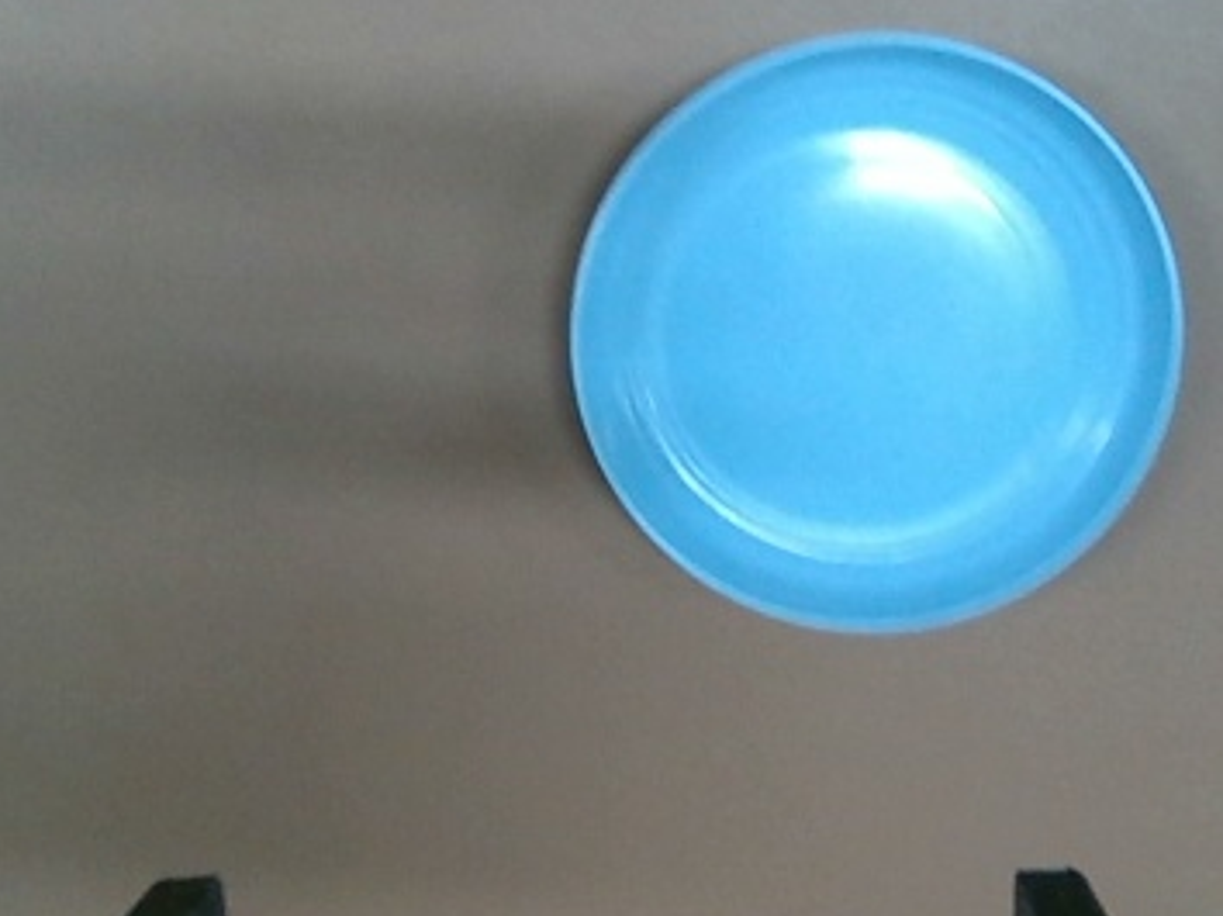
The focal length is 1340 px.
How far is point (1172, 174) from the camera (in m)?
0.44
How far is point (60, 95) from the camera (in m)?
0.45
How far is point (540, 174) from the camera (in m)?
0.45
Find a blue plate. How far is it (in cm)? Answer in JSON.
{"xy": [879, 292], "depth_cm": 44.7}
